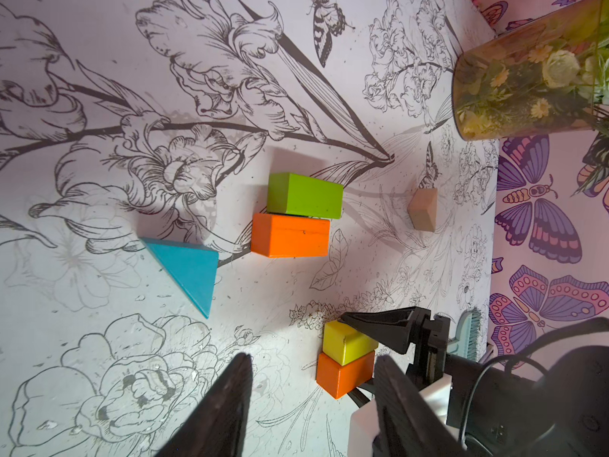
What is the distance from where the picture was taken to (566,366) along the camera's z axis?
0.14 meters

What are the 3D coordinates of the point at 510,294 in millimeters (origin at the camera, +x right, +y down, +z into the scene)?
(543, 161, 648)

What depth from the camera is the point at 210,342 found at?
0.651 ft

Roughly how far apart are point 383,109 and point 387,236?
0.486ft

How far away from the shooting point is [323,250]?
22.2 cm

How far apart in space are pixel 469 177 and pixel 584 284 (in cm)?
35.8

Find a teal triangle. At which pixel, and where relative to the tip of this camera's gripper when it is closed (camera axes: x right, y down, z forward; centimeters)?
(186, 269), offset (-7.3, -2.7, 5.8)

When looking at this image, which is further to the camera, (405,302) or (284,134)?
(405,302)

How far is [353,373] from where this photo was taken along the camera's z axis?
0.855 ft

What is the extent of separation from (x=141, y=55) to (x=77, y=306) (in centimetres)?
14.1

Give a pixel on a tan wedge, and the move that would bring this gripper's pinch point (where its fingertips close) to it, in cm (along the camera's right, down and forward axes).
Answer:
[423, 208], offset (15.8, -7.4, 24.6)

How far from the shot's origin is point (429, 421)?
0.06m

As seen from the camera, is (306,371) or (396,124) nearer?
(306,371)

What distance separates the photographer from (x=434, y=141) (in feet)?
1.30

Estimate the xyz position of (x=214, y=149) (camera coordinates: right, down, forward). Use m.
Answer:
(-0.064, -0.054, 0.188)

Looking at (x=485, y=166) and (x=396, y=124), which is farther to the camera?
(x=485, y=166)

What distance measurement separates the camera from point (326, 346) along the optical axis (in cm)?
26.6

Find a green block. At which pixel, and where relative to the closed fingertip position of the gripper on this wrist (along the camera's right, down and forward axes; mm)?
[304,195], offset (-4, -74, 109)

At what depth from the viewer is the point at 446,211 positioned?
0.44m

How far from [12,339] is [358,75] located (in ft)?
1.06
